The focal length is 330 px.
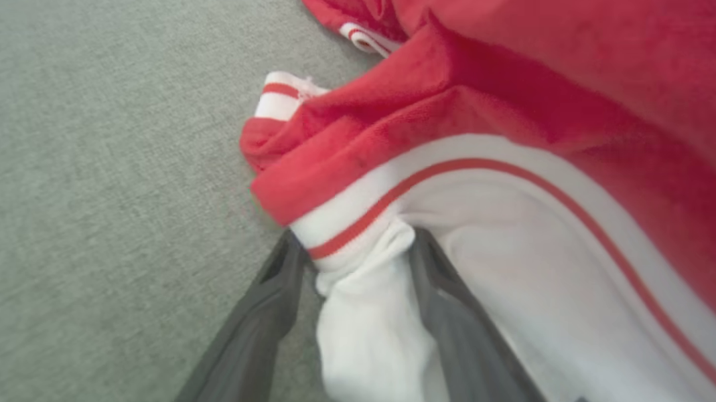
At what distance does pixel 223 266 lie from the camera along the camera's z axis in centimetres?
9.1

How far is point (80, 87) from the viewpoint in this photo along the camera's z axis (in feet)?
0.386

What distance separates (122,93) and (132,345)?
0.094 meters

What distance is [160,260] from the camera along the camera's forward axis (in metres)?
0.089

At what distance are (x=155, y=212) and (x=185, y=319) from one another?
0.034m

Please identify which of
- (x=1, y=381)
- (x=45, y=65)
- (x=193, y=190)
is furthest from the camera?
(x=45, y=65)

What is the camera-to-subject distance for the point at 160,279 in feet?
0.282

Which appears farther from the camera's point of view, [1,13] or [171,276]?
[1,13]

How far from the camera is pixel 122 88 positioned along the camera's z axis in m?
0.120

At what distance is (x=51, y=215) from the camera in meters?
0.089

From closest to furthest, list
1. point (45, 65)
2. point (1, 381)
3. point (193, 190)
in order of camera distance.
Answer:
point (1, 381) < point (193, 190) < point (45, 65)

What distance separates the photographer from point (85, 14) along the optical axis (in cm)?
14.6

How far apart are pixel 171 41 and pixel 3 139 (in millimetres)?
74

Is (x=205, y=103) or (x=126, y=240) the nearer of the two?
(x=126, y=240)

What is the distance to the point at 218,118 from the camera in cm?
11.9

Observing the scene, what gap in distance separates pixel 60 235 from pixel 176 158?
39 mm

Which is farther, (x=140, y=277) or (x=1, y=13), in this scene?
(x=1, y=13)

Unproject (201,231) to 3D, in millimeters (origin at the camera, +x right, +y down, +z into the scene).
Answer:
(-46, 9, 95)

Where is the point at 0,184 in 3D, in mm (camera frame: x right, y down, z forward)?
(-109, -5, 91)

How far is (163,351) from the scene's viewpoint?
78 millimetres

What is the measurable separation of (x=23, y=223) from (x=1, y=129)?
0.142 feet

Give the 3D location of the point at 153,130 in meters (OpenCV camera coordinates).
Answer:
(-0.072, -0.025, 0.112)
